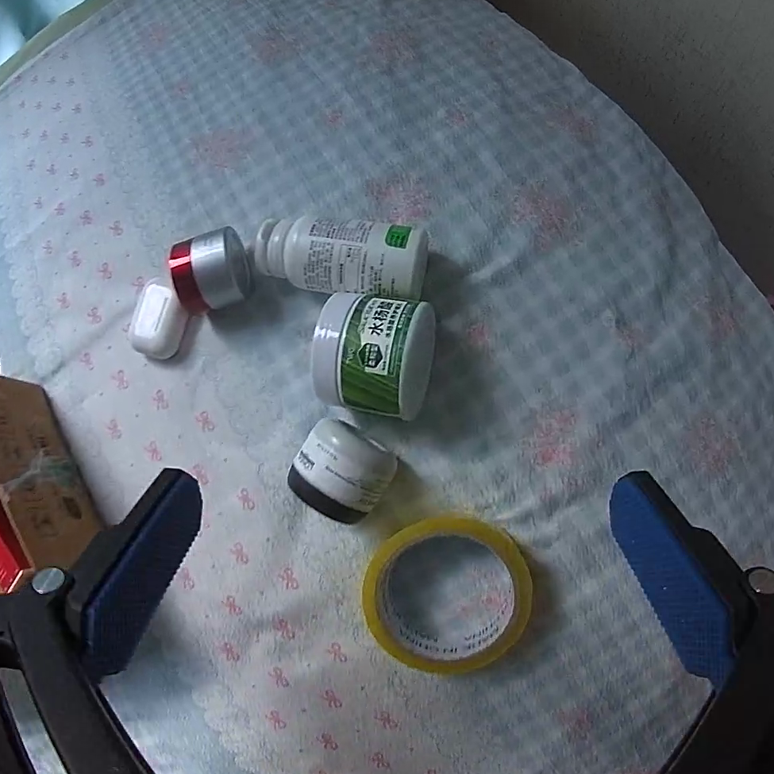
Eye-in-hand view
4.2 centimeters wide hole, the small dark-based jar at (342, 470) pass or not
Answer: nope
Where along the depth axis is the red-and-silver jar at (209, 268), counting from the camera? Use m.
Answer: Estimated at 0.290 meters.
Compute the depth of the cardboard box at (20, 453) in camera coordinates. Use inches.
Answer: About 9.9 inches from the camera.
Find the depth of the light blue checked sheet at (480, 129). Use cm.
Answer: Maybe 34.6 centimeters.
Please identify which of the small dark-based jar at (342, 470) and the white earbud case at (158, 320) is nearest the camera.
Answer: Going with the small dark-based jar.
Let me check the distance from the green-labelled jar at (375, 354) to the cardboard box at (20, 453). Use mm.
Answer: About 259 millimeters.
